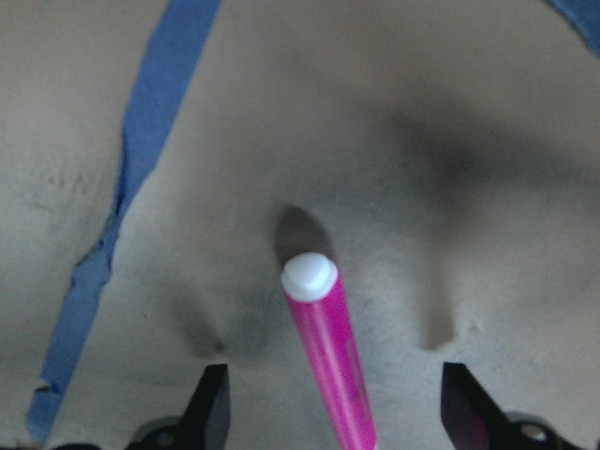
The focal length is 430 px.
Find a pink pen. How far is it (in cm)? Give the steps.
Pixel: (331, 365)
Opposite edges: (308, 359), (356, 347)
Size in pixels = √((356 - 308)² + (359 - 347)²) = 49 px
Actual size ≈ 1.5 cm
Distance = focal length · actual size / size in pixels = 430 · 1.5 / 49 = 13.2 cm
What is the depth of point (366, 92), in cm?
9.1
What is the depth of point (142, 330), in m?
0.136
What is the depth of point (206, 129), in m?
0.095
